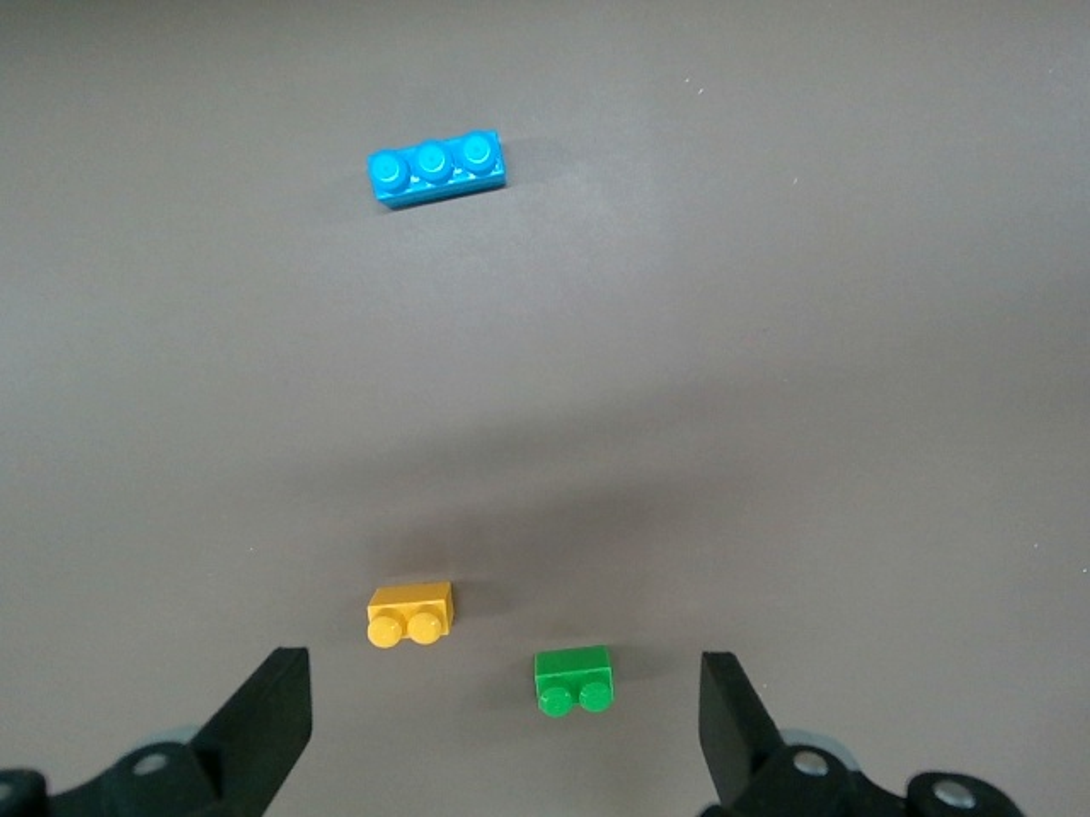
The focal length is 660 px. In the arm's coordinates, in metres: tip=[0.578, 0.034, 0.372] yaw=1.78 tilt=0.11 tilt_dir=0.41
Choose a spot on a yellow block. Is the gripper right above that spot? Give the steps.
Yellow block: at (418, 611)
Where the gripper would land: (527, 403)
Offset right in the image ≈ -0.091 m
Offset up in the image ≈ -0.157 m
Image right, in the arm's axes = (cos(yaw), sin(yaw)) = (cos(1.78), sin(1.78)) = (-0.208, 0.978)
Image up, in the arm's axes = (-sin(yaw), cos(yaw)) = (-0.978, -0.208)
Move = offset right × image right + offset up × image up = -0.091 × (-0.208, 0.978) + (-0.157) × (-0.978, -0.208) = (0.172, -0.056) m
Goal = tip + move = (0.578, 0.034) + (0.172, -0.056) = (0.750, -0.022) m
Distance to move = √(0.172² + (-0.056)²) = 0.181 m
Lined up (within 0.02 m)? 0.181 ≥ 0.02, so no
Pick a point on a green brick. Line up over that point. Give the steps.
Green brick: at (569, 676)
Where the gripper would land: (527, 403)
Offset right in the image ≈ 0.029 m
Offset up in the image ≈ -0.222 m
Image right, in the arm's axes = (cos(yaw), sin(yaw)) = (cos(1.78), sin(1.78)) = (-0.208, 0.978)
Image up, in the arm's axes = (-sin(yaw), cos(yaw)) = (-0.978, -0.208)
Move = offset right × image right + offset up × image up = 0.029 × (-0.208, 0.978) + (-0.222) × (-0.978, -0.208) = (0.211, 0.075) m
Goal = tip + move = (0.578, 0.034) + (0.211, 0.075) = (0.789, 0.109) m
Distance to move = √(0.211² + 0.075²) = 0.224 m
Lined up before the move (within 0.02 m)? 0.224 ≥ 0.02, so no
